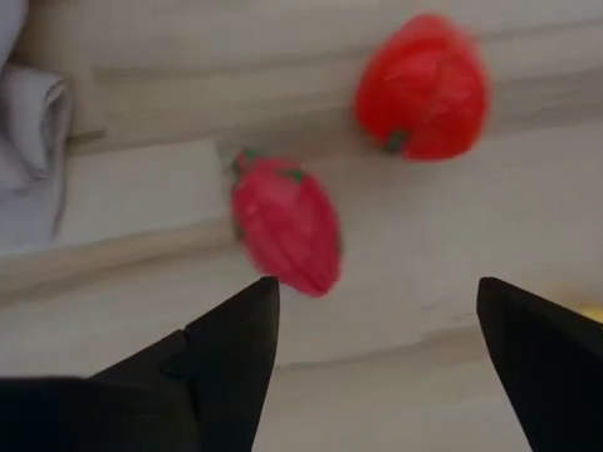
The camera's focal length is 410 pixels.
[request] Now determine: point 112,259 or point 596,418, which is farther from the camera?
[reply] I'd go with point 112,259.
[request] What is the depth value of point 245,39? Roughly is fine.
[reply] About 20 cm from the camera.
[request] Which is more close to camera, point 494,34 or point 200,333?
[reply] Looks like point 200,333.
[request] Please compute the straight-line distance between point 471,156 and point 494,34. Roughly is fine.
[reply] Roughly 6 cm.
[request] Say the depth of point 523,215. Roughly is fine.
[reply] Somewhere near 21 cm.
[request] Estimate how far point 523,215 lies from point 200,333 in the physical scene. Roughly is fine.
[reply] roughly 19 cm
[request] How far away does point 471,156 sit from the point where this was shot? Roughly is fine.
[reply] Depth: 20 cm.
